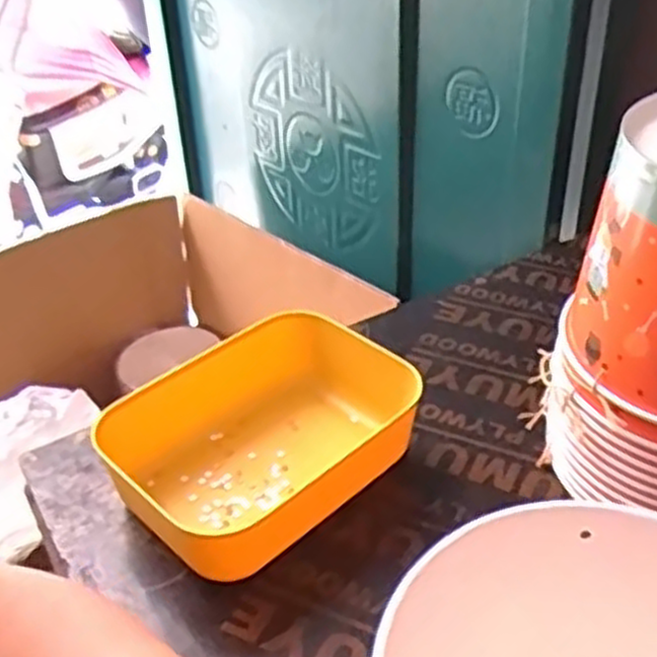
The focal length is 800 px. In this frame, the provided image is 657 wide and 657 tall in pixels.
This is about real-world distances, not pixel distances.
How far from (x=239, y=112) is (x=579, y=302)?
2.675 ft

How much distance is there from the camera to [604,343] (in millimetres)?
444

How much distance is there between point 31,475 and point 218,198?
0.826 metres

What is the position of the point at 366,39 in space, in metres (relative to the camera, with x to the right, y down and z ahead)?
(0.041, -0.316, 0.875)

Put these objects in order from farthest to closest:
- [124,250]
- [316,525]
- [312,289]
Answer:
1. [124,250]
2. [312,289]
3. [316,525]

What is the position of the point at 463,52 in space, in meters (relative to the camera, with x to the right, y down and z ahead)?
(0.134, -0.273, 0.791)

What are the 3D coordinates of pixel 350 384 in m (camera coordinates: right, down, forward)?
(0.016, 0.042, 0.596)

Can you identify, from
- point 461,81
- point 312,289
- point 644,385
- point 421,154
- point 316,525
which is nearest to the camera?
point 644,385

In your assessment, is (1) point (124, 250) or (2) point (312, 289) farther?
(1) point (124, 250)

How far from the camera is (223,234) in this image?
1195mm

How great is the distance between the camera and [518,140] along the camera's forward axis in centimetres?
76.8

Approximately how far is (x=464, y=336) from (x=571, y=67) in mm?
256

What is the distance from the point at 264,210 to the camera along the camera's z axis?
1.205 m

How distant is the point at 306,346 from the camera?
58.4 cm

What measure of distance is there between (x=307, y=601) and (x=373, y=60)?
0.617 m

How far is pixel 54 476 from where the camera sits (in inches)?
21.43

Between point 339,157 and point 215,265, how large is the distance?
34.2 centimetres

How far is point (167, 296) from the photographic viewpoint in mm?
1256

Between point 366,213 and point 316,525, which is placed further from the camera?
point 366,213

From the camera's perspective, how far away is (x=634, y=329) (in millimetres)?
423

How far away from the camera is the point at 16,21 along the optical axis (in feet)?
8.507

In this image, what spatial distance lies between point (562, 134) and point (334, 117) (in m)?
0.319
